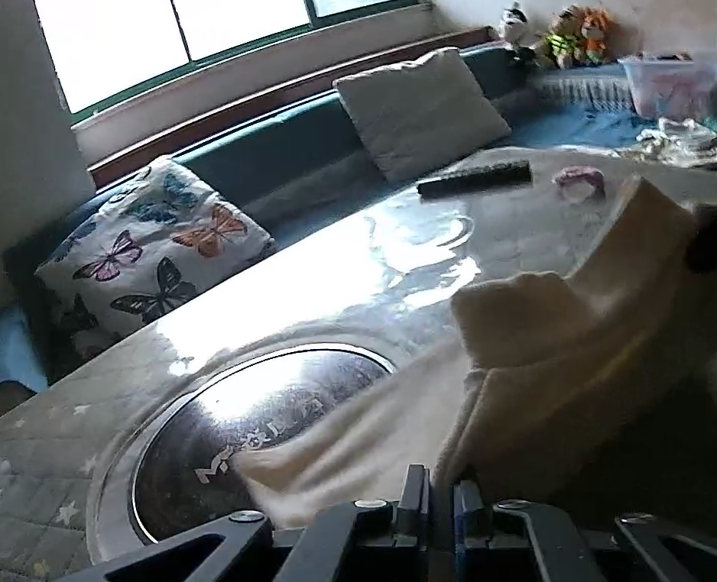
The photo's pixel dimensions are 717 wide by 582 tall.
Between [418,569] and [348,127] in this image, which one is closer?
[418,569]

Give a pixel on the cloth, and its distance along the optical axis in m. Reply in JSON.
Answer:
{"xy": [559, 354], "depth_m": 0.184}

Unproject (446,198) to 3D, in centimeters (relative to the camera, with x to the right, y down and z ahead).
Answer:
(11.8, -12.7, 77.4)

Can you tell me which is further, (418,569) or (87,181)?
(87,181)

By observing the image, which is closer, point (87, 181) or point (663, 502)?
point (663, 502)

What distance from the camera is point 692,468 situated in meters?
0.269

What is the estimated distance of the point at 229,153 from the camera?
1.996 metres

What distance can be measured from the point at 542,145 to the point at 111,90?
6.582 ft

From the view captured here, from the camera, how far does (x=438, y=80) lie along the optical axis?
2.191 metres

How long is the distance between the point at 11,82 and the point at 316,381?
189.6 centimetres

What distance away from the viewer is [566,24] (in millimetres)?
2235

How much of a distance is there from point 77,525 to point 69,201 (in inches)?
69.74

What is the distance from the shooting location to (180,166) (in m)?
1.830

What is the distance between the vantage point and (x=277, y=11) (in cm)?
278.2

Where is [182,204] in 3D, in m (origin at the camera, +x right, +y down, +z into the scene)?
(-0.564, -0.279, 1.750)

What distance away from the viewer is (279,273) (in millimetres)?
715

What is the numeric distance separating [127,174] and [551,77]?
184.7cm

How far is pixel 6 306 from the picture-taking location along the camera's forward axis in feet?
5.735
